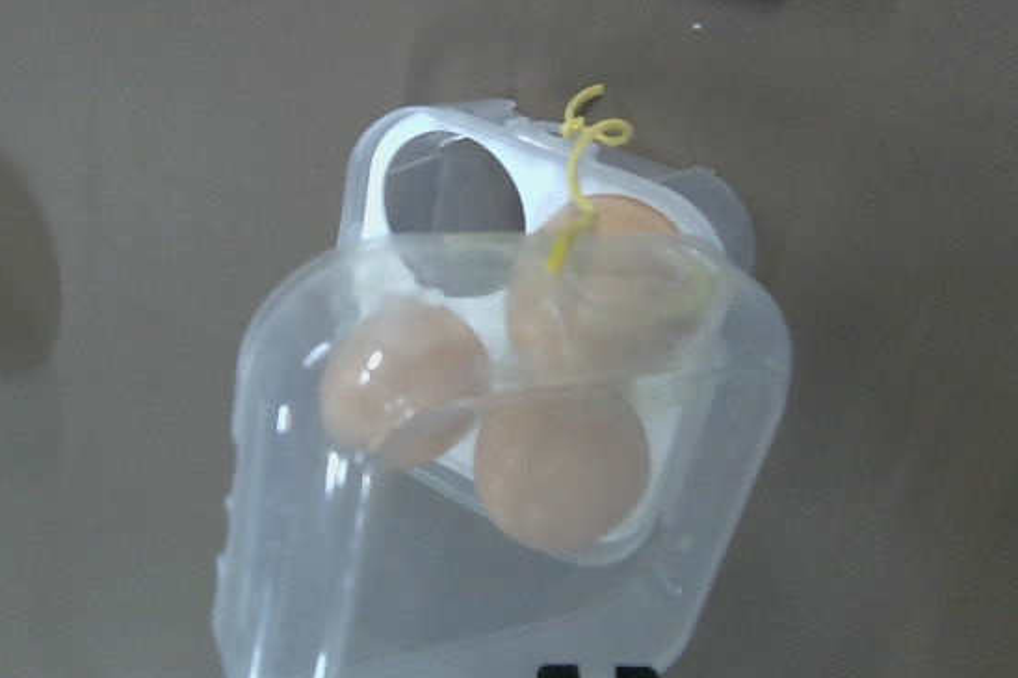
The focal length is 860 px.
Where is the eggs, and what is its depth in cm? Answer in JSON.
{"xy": [561, 465], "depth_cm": 19.6}
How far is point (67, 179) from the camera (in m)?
0.34
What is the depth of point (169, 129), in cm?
30.4
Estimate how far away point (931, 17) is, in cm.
18.4
